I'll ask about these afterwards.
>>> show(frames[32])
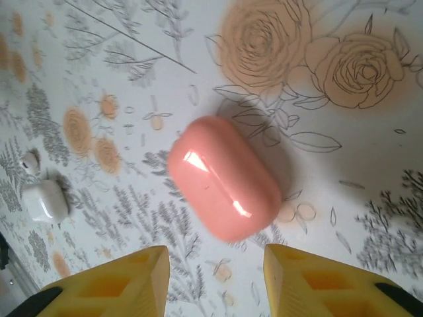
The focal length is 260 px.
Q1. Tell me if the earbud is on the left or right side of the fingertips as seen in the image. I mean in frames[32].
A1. Left

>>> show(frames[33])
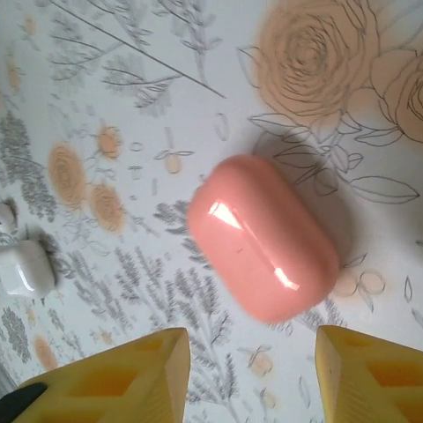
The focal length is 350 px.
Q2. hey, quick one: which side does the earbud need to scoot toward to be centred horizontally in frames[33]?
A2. Right

